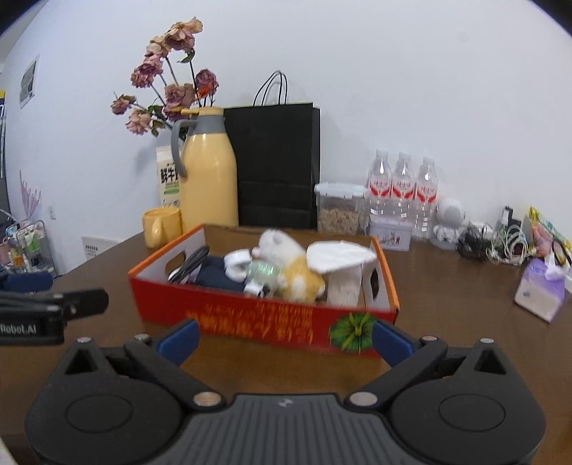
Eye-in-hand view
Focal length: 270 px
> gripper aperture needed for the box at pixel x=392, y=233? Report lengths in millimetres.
roughly 71 mm
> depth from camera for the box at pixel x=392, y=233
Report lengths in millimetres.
roughly 584 mm
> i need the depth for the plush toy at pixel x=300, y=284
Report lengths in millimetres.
roughly 320 mm
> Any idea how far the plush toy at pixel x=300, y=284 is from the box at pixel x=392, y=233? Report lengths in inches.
roughly 14.2 in
